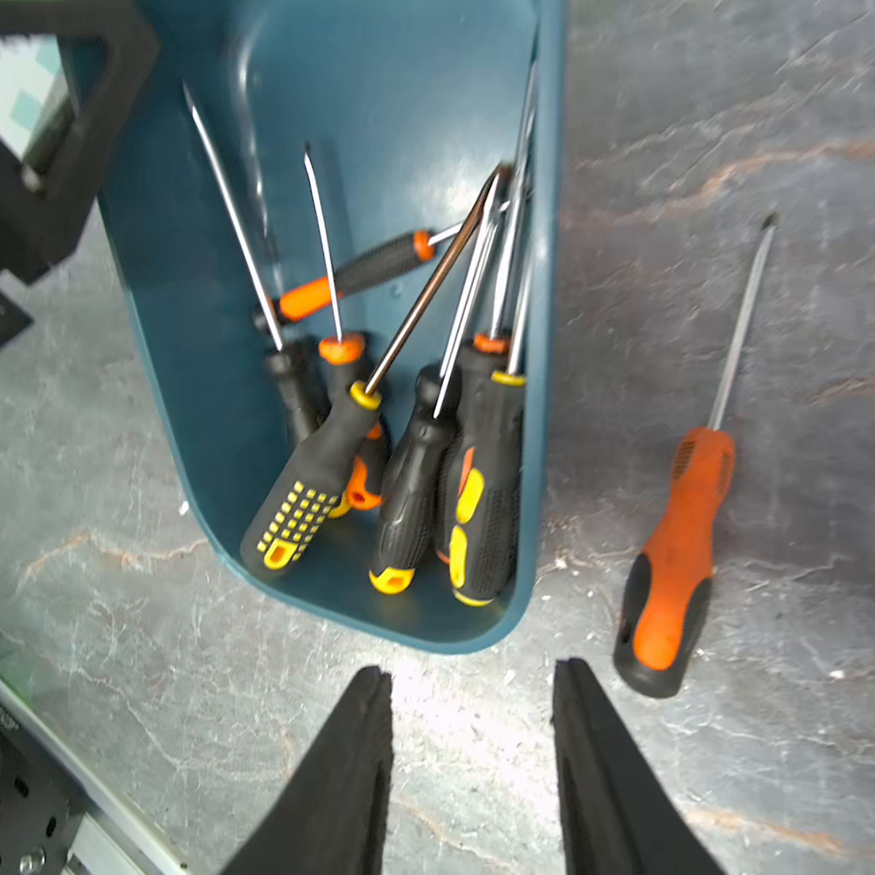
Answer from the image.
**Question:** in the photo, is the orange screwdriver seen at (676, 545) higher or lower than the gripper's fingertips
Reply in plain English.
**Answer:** In the photo, the orange screwdriver seen at (676, 545) appears higher than the gripper's fingertips.

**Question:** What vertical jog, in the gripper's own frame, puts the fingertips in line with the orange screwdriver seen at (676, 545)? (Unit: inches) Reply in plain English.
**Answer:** It's 1.4 inches down in the gripper's frame.

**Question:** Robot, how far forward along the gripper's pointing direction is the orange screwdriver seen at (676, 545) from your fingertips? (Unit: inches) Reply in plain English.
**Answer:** 3.5 inches along the approach axis.

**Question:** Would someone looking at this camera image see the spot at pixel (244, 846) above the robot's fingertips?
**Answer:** No.

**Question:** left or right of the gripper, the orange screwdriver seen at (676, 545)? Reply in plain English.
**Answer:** Easy: right.

